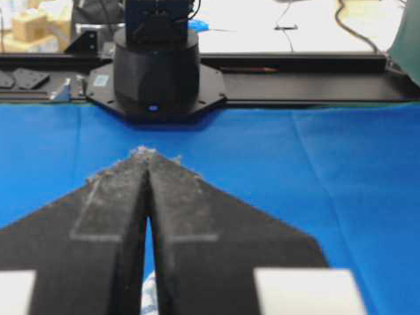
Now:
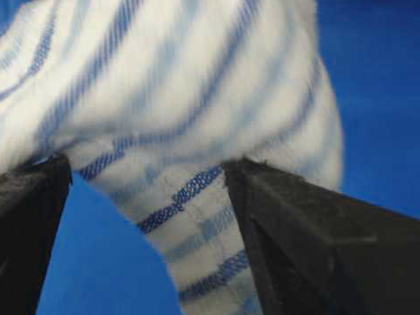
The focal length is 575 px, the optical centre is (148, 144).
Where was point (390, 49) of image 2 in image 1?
[391, 149]
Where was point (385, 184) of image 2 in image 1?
[386, 246]
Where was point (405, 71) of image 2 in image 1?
[404, 165]
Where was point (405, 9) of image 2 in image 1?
[404, 120]
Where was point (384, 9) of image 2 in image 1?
[386, 120]
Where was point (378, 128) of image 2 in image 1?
[380, 206]
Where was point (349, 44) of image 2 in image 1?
[357, 145]
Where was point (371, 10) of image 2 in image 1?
[376, 120]
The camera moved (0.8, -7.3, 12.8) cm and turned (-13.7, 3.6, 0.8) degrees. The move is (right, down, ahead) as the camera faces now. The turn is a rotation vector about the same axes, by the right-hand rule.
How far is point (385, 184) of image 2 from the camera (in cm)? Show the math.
In image 1: (386, 246)
Lens distortion: small
Without the rotation = (386, 246) rotated by (13.7, -3.6, -0.8) degrees = (342, 104)
Shift in y = 104 - 184 = -80 px
Pixels from centre = 104 - 144 = -40 px
Depth = (focal length × move down - pixels from centre × move ahead) / shift = (575 × (-7.3) - (-40) × 12.8) / (-80) = (-4197.5 - (-512)) / (-80) = -3685.5 / (-80) = 46.1 cm
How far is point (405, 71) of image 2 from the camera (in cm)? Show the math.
In image 1: (404, 165)
Lens distortion: small
Without the rotation = (404, 165) rotated by (13.7, -3.6, -0.8) degrees = (366, 24)
Shift in y = 24 - 71 = -47 px
Pixels from centre = 24 - 144 = -120 px
Depth = (focal length × move down - pixels from centre × move ahead) / shift = (575 × (-7.3) - (-120) × 12.8) / (-47) = (-4197.5 - (-1536)) / (-47) = -2661.5 / (-47) = 56.6 cm
